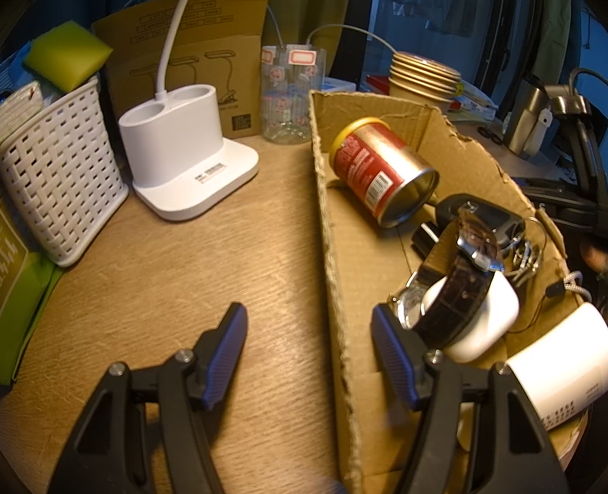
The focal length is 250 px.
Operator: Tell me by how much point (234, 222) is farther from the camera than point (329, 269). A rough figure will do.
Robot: 0.10 meters
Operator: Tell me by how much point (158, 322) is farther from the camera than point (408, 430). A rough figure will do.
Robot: 0.03 meters
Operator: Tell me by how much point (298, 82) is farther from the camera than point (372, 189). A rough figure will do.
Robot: 0.04 meters
